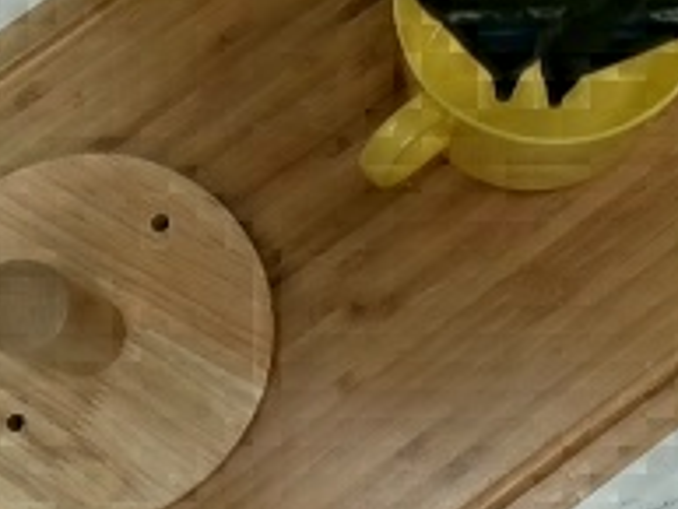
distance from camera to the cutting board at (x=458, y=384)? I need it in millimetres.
Approximately 422 mm
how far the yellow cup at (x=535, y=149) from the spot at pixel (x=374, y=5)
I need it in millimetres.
Approximately 119 mm
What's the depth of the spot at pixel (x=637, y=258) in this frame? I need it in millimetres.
Approximately 429 mm
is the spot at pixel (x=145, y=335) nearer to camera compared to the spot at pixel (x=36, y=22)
Yes
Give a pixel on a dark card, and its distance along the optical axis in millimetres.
Not in the image
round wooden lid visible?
Yes
